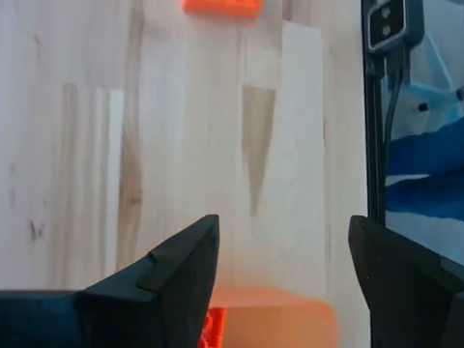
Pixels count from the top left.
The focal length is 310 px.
(1) Break down the path from the hand to the orange tray @ <269, 324> into its three gripper-frame parts. Use cm.
Solution: 0.4 cm to the left, then 15.4 cm down, then 11.1 cm forward
